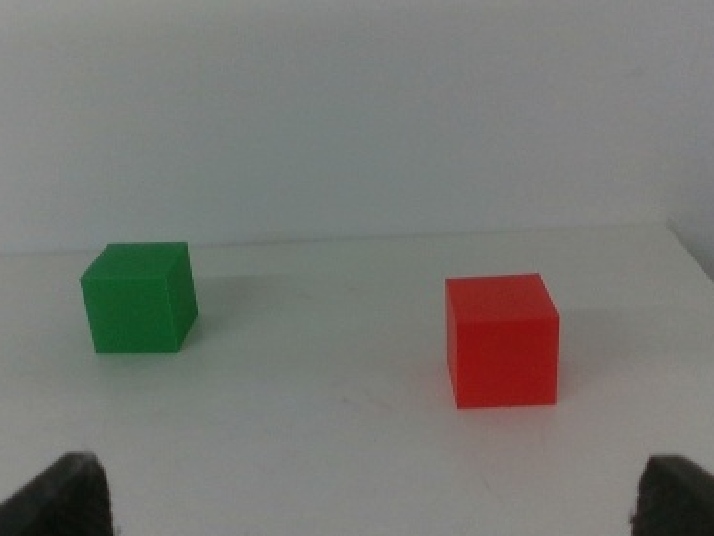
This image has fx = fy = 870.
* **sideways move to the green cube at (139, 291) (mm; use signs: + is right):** -115
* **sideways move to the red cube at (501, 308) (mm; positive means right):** 80
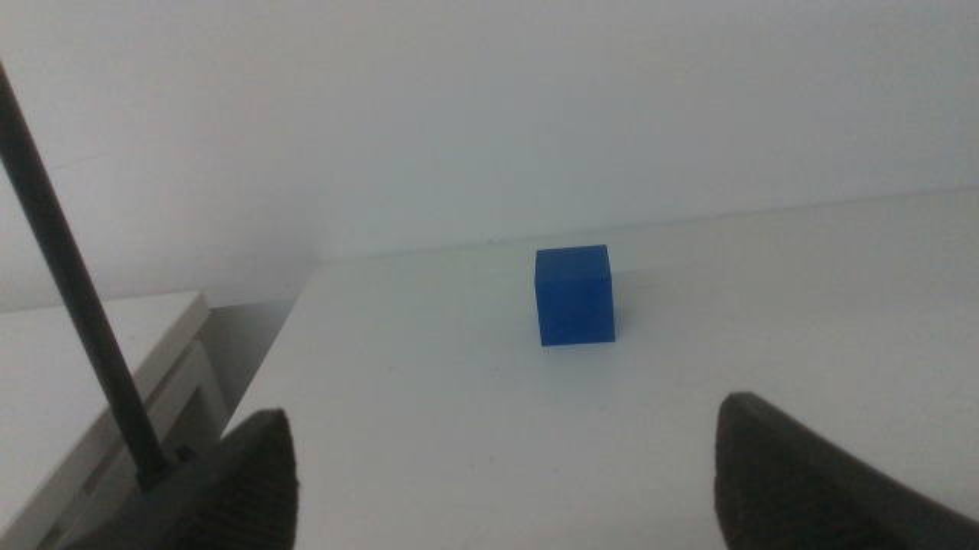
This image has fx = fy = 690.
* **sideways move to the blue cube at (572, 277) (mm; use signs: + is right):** 51
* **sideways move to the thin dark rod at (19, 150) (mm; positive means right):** -263
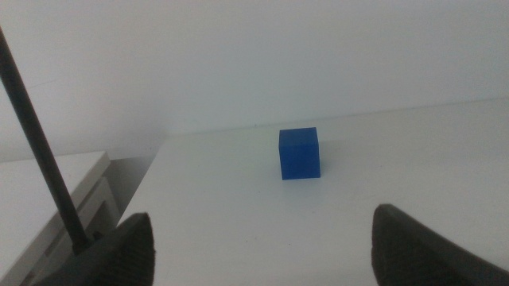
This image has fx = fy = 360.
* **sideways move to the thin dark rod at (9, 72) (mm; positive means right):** -262
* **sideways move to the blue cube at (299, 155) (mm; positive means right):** 54
